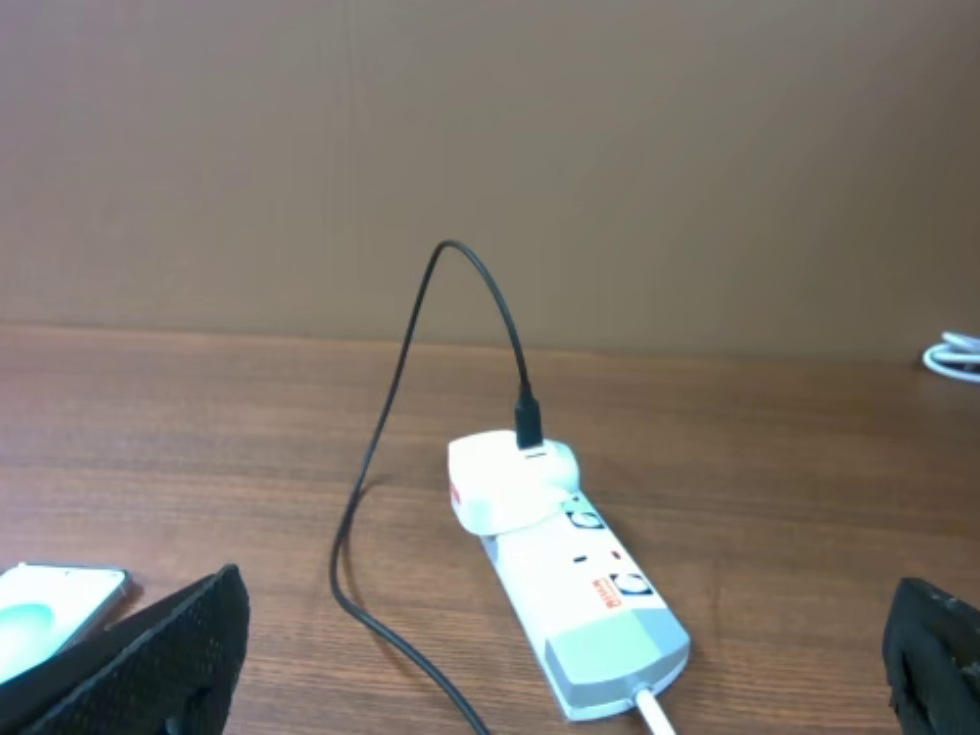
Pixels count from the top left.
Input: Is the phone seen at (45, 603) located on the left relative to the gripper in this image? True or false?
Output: True
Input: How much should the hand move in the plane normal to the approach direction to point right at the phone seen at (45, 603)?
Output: Left 25.7 centimetres, down 16.9 centimetres
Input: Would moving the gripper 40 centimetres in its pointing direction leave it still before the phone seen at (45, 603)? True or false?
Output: False
